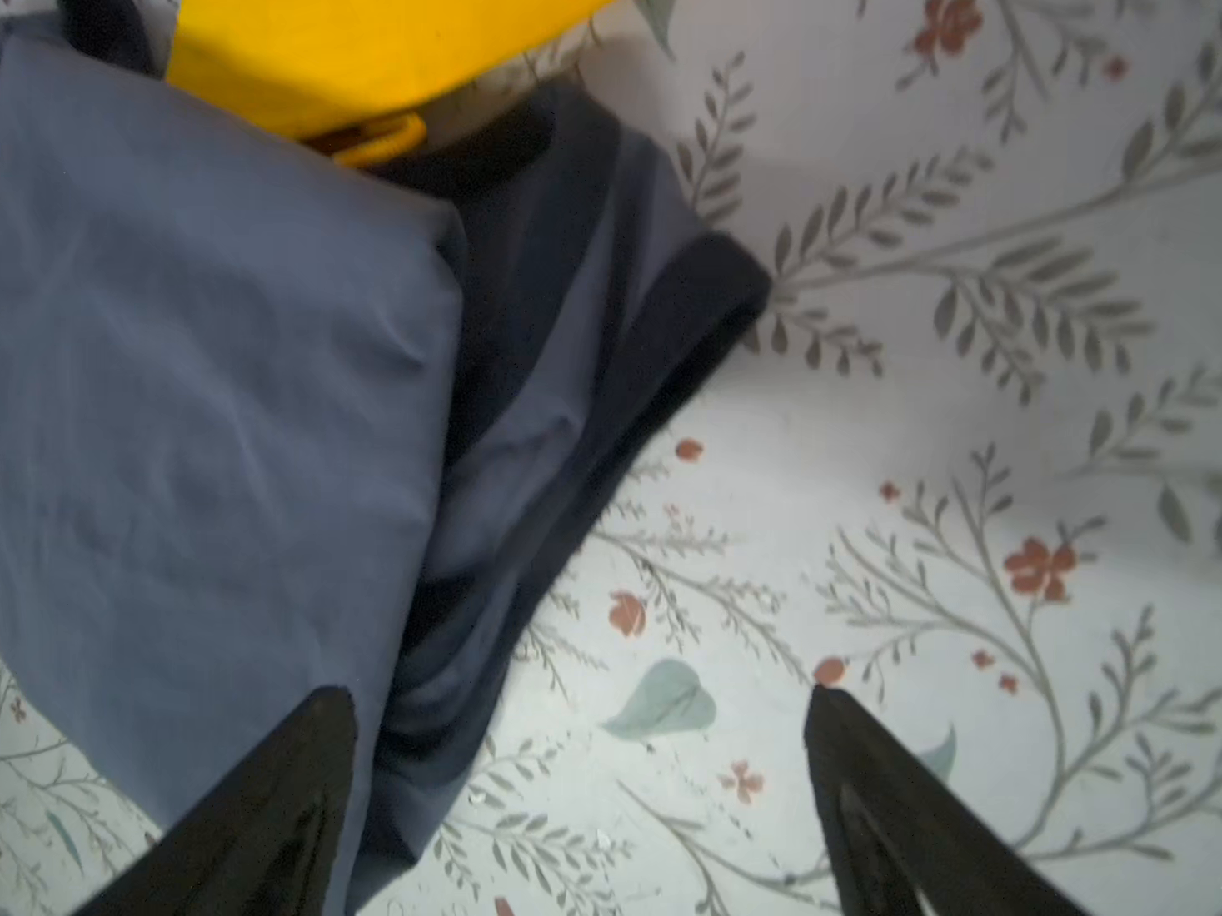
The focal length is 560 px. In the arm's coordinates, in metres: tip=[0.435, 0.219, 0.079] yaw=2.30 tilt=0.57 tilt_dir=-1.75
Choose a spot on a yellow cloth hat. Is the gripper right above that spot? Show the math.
Yellow cloth hat: pixel (340, 18)
Where the gripper would land: (669, 598)
Error right in the picture ≈ -0.088 m
Error up in the picture ≈ 0.151 m
Picture right, in the arm's axes = (cos(yaw), sin(yaw)) = (cos(2.30), sin(2.30)) = (-0.666, 0.746)
Picture up, in the arm's axes = (-sin(yaw), cos(yaw)) = (-0.746, -0.666)
Move = error right · picture right + error up · picture up = -0.088 · (-0.666, 0.746) + 0.151 · (-0.746, -0.666) = (-0.054, -0.166) m
Target = tip + move = (0.435, 0.219) + (-0.054, -0.166) = (0.381, 0.053) m
Distance to move = √((-0.054)² + (-0.166)²) = 0.175 m
Lined up (within 0.02 m)? 0.175 ≥ 0.02, so no
